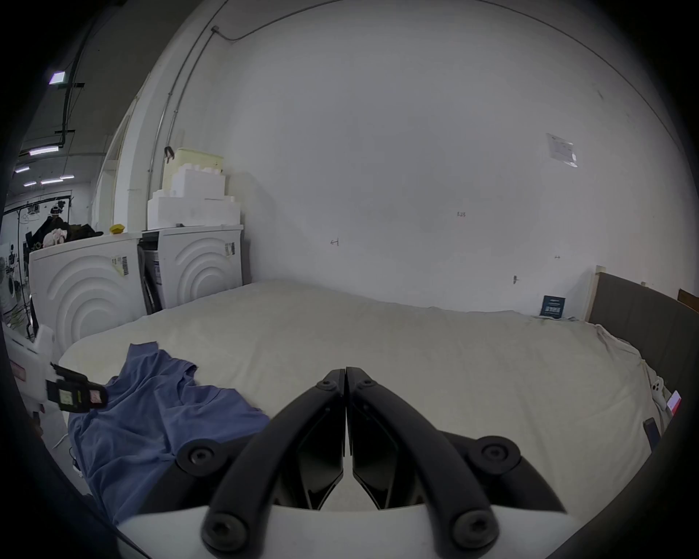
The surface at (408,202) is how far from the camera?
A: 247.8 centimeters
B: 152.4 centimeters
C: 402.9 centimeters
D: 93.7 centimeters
D
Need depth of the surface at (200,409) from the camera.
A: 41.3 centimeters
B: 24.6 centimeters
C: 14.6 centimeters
B
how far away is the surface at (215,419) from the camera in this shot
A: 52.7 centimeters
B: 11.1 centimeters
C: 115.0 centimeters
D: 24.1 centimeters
D
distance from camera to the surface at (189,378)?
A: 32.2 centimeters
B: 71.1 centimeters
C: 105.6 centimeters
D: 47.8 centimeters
A
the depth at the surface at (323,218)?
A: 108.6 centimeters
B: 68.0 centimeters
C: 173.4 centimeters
A
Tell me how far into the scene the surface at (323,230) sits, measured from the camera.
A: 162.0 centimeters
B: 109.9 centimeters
B
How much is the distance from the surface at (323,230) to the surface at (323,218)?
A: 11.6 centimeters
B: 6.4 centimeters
B
